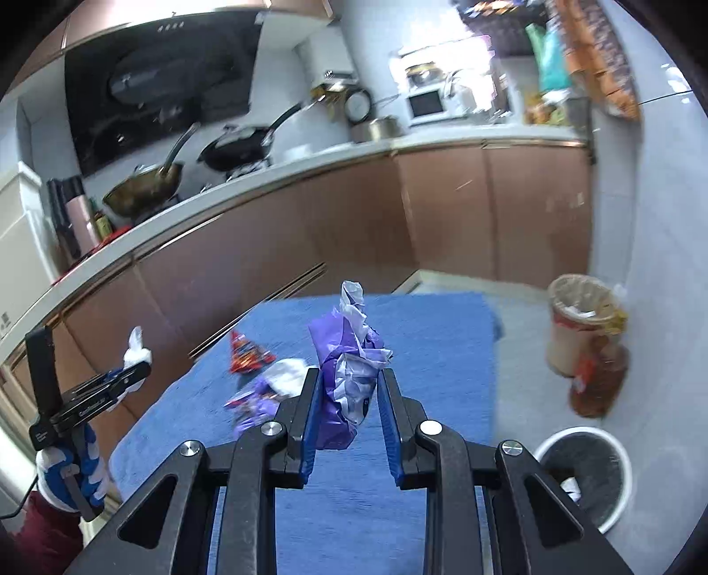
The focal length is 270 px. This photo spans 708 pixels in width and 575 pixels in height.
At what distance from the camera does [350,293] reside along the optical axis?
0.140 meters

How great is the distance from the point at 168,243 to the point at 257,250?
278 mm

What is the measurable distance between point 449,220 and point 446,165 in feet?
0.882

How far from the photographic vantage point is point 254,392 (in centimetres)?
39.9

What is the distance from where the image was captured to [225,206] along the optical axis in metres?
0.674

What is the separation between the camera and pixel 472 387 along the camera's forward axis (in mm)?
330

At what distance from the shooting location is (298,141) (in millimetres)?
1377

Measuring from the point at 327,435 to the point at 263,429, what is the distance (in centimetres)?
4.2

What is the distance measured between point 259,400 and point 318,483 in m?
0.139

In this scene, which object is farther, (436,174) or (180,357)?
(436,174)

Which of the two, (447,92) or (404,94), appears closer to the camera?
(447,92)

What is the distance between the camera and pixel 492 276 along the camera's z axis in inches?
46.77

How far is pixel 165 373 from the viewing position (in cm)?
62.2

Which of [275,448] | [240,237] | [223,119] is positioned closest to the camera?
[275,448]

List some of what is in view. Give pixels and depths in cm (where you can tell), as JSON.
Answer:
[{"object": "tan lined bin", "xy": [575, 322], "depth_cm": 60.2}, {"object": "black liner", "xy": [583, 473]}]

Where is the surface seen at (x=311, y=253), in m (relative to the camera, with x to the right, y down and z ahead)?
(-0.132, -0.190, 0.937)

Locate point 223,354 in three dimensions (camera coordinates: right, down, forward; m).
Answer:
(-0.284, 0.106, 0.563)

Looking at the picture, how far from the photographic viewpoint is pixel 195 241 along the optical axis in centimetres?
63.4
